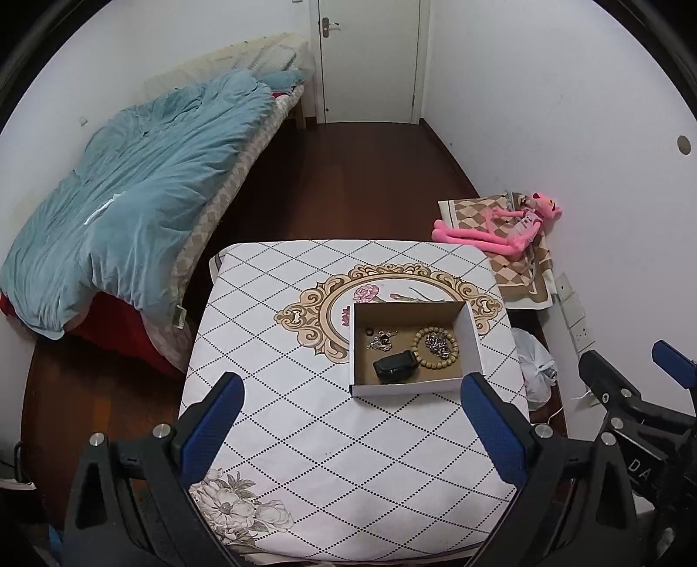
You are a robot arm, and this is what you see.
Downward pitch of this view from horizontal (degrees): 53 deg
